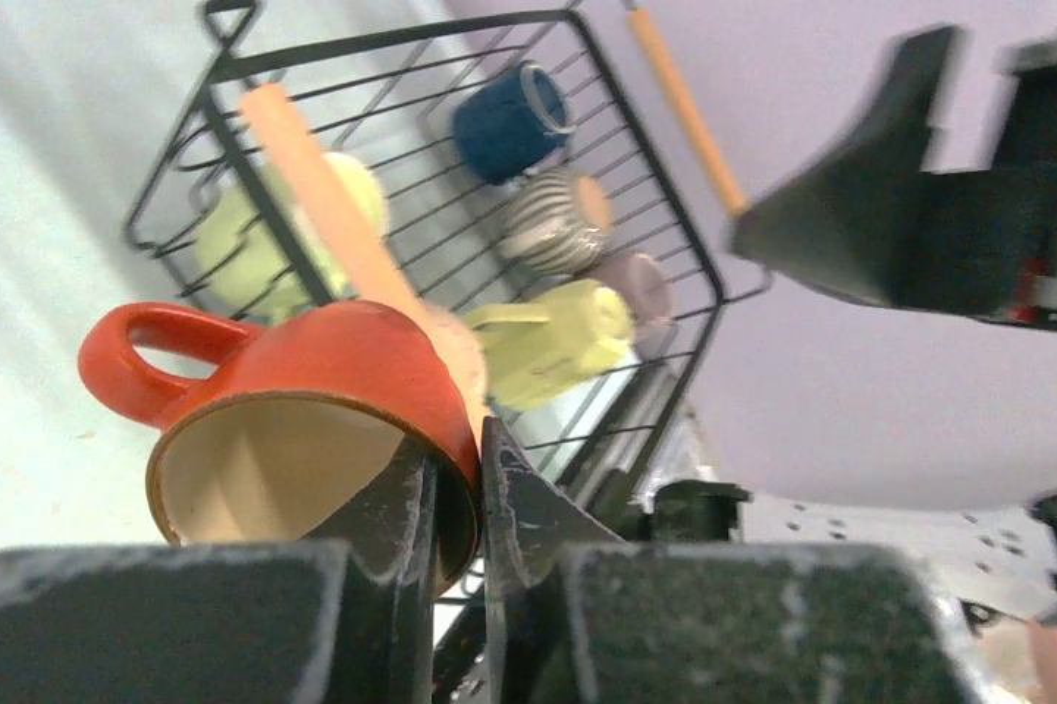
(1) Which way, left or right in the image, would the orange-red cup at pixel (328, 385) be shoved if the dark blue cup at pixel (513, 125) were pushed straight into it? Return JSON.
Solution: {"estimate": "left"}
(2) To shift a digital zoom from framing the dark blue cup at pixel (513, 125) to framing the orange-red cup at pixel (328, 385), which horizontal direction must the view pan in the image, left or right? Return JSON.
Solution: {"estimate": "left"}
